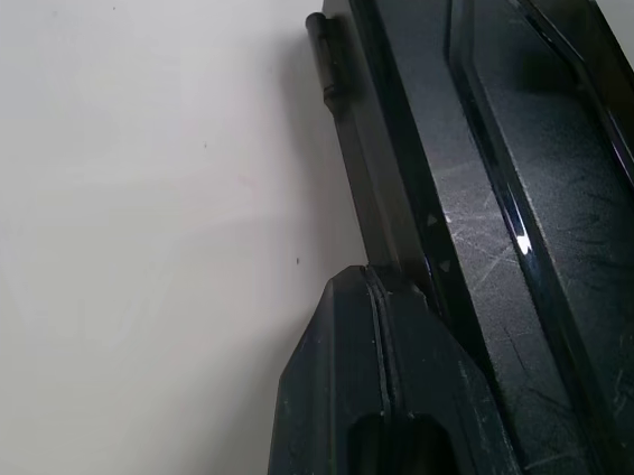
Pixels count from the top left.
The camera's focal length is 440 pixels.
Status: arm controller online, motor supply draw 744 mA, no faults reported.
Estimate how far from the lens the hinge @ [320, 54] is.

4.6 inches.

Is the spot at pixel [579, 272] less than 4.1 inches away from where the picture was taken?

Yes.

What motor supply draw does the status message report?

744 mA

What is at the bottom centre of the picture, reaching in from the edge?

It is the dark, tapered fingers of a gripper.

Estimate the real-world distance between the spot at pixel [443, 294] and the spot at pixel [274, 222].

1.9 inches.

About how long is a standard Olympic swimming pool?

50 metres

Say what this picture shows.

A dark gripper is up against the edge of a black, scuffed case-like object on a white surface.

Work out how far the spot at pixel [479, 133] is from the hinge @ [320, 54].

1.9 inches.

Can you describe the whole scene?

A glossy black object with raised ridges and scratches runs diagonally down the right side, with a small cylindrical part on its left edge near the top. Dark gripper fingers come in from the bottom and meet its edge. The rest of the view is a plain white surface with a few tiny dark specks and soft shadows.

